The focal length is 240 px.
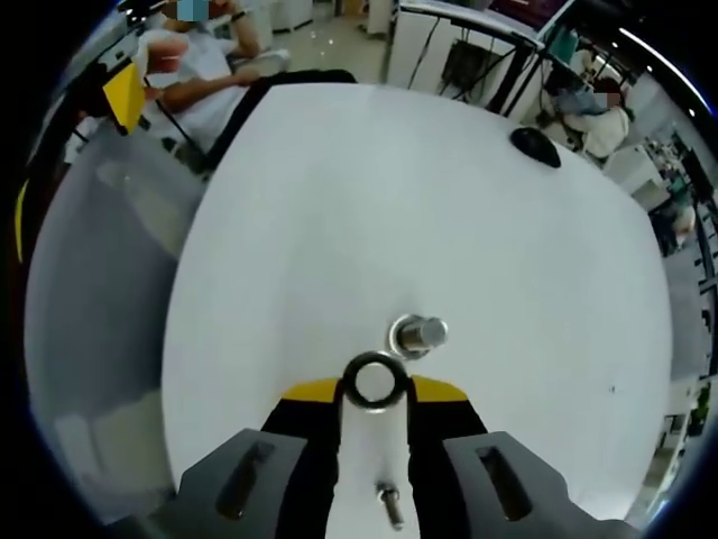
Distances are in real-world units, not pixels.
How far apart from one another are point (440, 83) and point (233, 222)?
2136 millimetres

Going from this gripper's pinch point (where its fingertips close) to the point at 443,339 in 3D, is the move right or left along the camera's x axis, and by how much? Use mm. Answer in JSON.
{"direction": "right", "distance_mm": 39}

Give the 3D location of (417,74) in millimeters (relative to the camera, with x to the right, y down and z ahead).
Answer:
(424, -1664, 1442)

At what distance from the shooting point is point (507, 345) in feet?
0.627

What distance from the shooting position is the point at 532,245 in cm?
22.9

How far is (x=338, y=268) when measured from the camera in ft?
0.666

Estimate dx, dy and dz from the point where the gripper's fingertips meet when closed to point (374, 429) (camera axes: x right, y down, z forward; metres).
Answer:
(0.002, 0.063, 0.037)

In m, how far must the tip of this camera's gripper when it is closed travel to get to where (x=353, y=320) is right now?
0.070

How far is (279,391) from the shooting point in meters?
0.167

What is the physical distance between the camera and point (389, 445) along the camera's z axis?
0.159 metres

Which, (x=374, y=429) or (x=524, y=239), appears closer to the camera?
(x=374, y=429)

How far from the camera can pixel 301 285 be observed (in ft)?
0.643

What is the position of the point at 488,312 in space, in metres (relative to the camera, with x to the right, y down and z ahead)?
(0.113, 0.036, 0.200)

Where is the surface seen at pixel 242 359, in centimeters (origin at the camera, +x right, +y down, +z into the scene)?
(-10.4, 7.2, 17.2)

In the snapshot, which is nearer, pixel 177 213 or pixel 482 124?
pixel 177 213

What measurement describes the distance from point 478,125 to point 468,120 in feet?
0.058

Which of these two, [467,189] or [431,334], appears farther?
[467,189]

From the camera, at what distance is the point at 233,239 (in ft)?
0.673

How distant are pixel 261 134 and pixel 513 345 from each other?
384mm

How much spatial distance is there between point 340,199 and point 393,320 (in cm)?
12.6

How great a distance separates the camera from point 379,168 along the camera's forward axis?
242 millimetres

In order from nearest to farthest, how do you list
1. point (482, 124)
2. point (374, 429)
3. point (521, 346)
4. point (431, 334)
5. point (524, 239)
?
point (431, 334)
point (374, 429)
point (521, 346)
point (524, 239)
point (482, 124)

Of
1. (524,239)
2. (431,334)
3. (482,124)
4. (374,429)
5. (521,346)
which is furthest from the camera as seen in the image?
(482,124)

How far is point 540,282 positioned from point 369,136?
264 millimetres

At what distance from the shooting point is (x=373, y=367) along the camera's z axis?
179 millimetres

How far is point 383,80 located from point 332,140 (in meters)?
2.072

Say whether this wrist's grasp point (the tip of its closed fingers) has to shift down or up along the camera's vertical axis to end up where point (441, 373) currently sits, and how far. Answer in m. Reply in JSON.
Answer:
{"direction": "down", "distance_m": 0.021}
